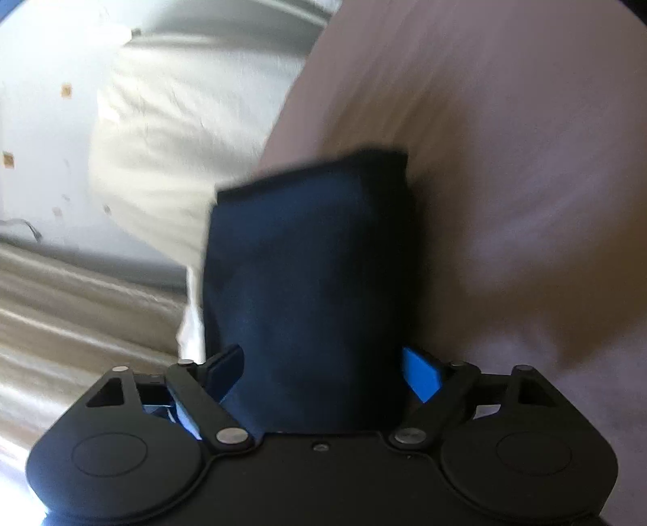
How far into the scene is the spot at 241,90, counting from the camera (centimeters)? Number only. 73.7
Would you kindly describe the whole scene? A black gripper with blue parts on its jaws is at the bottom of the view, with a dark, folded-looking fabric item between the jaws. A brownish-pink, fabric-like surface fills the right side, while a cream-colored, soft-looking object and shiny beige folds appear on the left. Behind them is a pale surface with a few small brownish marks.
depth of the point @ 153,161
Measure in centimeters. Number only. 79.1
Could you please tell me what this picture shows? It shows a black gripper with its jaws around a dark piece of fabric, in front of a smooth brownish-pink surface and some cream-colored material.
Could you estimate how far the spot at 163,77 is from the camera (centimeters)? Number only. 63.4
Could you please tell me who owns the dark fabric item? I'm sorry, but I can't tell who owns it from the photo.
